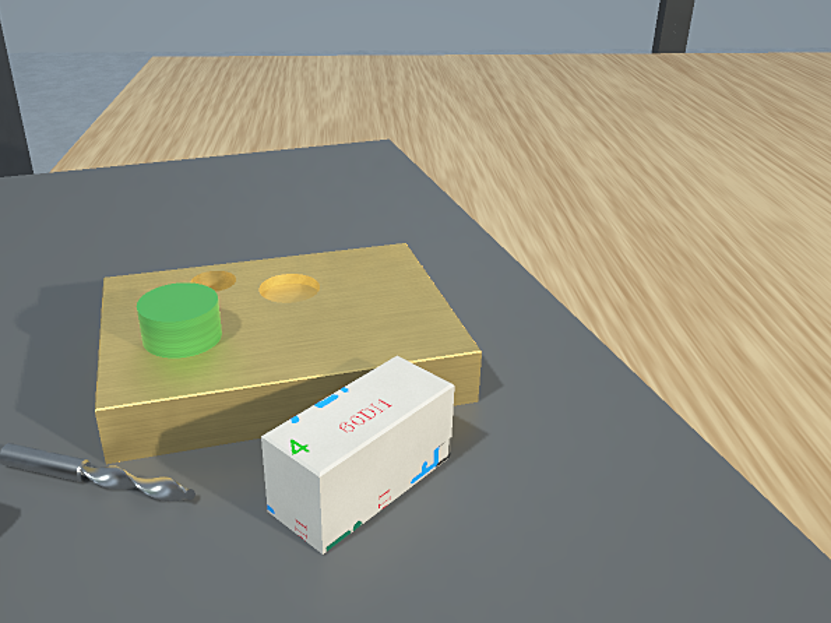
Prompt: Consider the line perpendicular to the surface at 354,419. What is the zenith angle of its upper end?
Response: 0°.

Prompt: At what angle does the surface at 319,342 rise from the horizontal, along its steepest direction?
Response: 0°.

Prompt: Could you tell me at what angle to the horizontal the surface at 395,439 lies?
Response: 90°.

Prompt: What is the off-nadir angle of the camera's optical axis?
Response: 60°.

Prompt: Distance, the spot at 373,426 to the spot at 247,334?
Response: 8 centimetres.

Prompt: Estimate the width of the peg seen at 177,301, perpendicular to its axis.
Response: 3 centimetres.

